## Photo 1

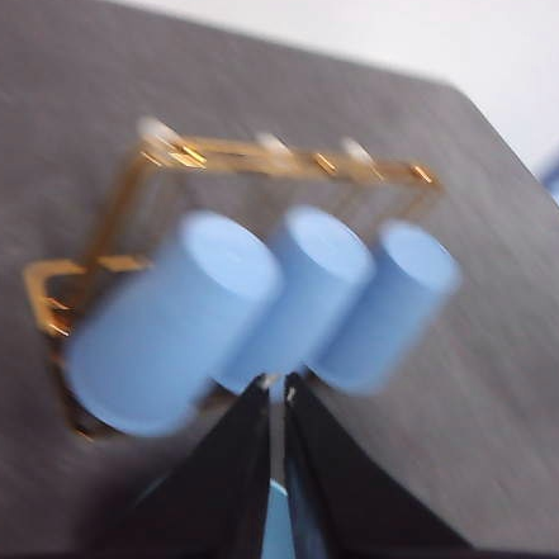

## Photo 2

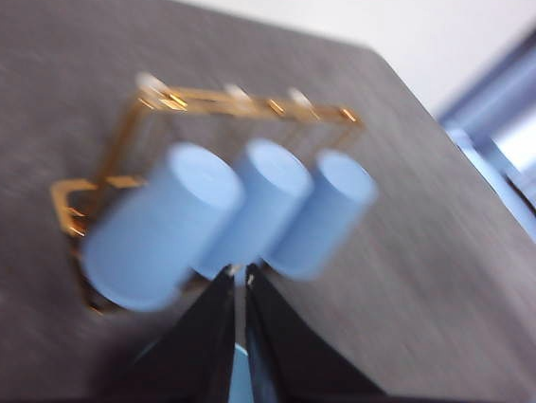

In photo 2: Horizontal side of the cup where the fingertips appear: right
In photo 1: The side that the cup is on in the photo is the left.
